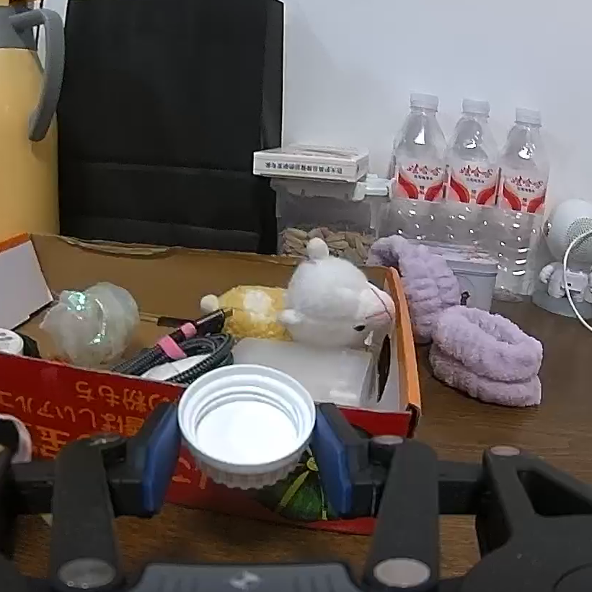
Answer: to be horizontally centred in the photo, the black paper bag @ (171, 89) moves right.
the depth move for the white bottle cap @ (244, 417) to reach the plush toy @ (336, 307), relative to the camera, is farther
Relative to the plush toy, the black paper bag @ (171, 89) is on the left in the image.
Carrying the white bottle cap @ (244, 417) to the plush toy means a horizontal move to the right in the frame.
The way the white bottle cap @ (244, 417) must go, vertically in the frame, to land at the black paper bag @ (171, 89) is up.
